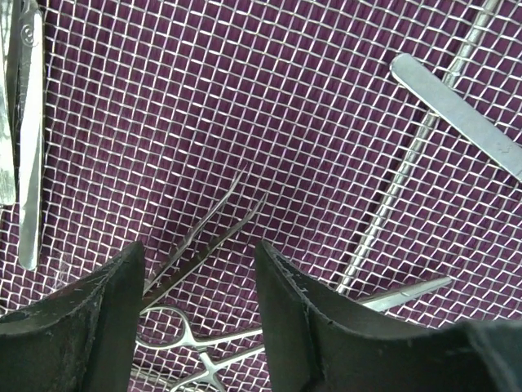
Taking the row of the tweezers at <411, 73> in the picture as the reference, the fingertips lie below it.
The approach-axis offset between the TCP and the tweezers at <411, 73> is 3.7 centimetres.
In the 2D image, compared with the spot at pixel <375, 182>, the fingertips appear lower.
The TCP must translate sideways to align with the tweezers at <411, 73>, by 7.8 centimetres right.
